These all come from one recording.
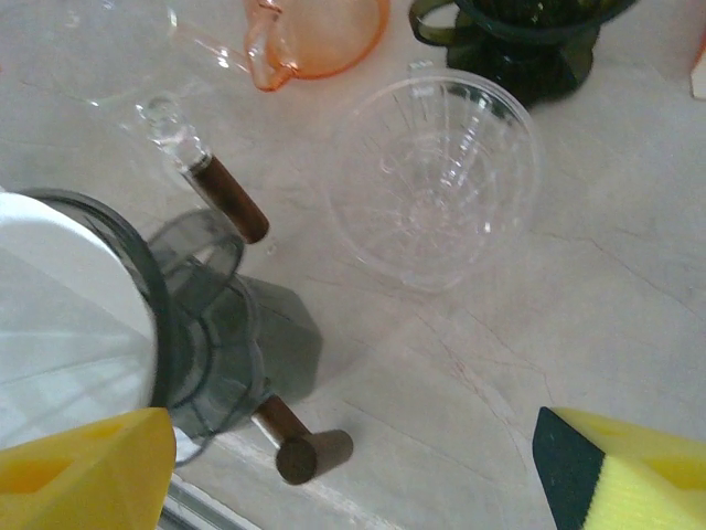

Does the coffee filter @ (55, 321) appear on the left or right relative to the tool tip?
Left.
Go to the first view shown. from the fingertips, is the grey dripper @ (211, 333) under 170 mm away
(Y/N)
Y.
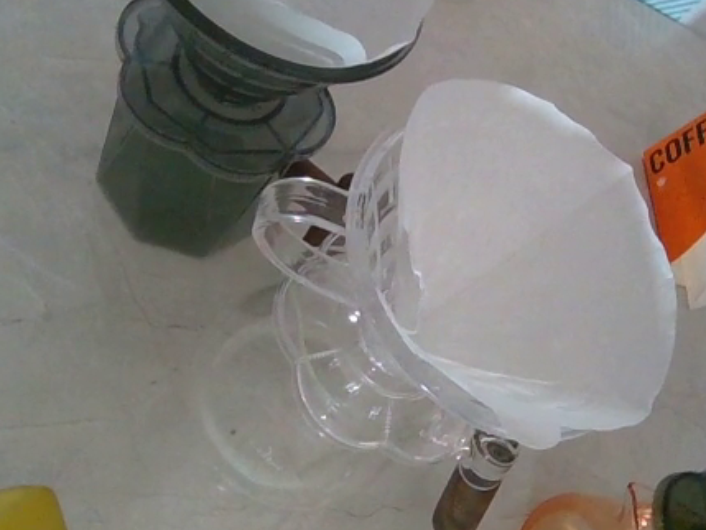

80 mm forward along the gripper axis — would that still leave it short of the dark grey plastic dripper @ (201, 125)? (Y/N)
Y.
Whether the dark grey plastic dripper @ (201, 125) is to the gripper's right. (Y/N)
N.
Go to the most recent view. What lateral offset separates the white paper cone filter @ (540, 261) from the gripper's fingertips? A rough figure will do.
Right 48 mm.
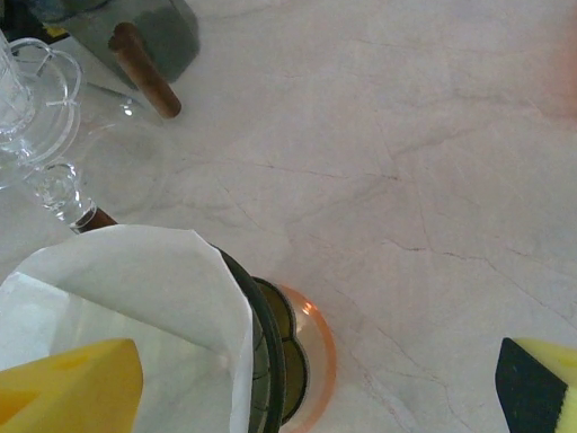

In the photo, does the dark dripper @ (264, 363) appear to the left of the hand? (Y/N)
Y.
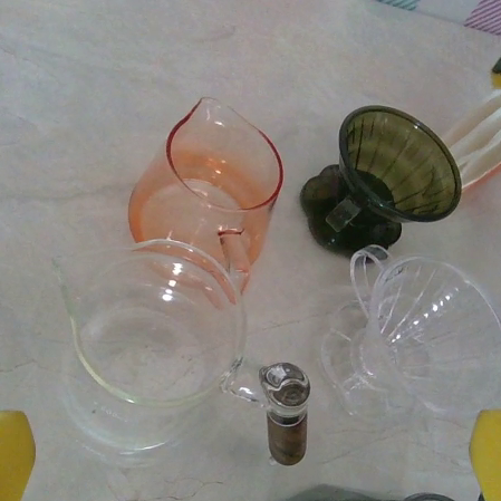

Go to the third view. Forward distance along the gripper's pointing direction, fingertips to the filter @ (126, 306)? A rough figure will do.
70 mm.
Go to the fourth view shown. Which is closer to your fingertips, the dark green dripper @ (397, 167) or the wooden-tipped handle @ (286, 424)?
The wooden-tipped handle.
